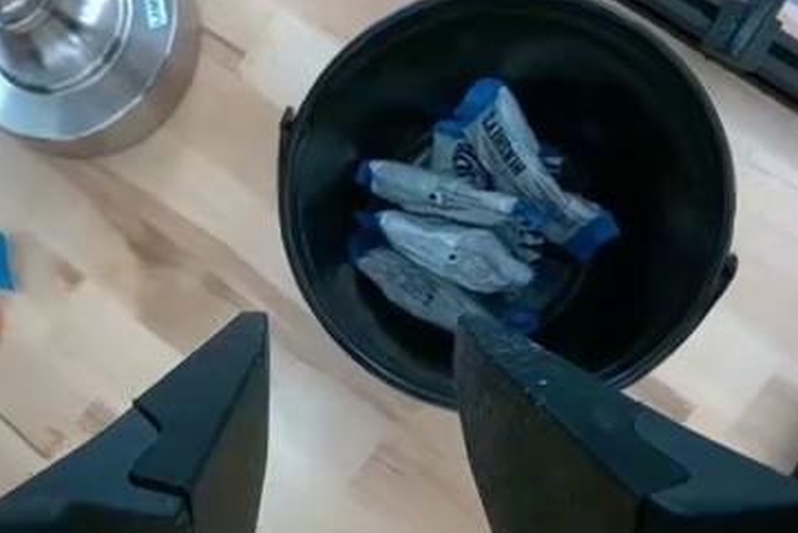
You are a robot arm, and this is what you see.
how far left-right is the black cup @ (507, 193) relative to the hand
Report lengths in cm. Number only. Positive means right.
7.3
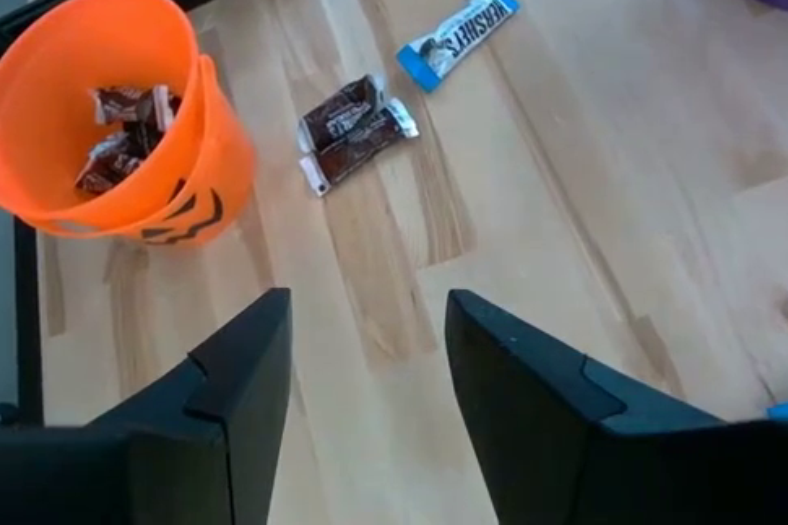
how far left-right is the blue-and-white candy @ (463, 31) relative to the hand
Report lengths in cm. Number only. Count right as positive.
7.5
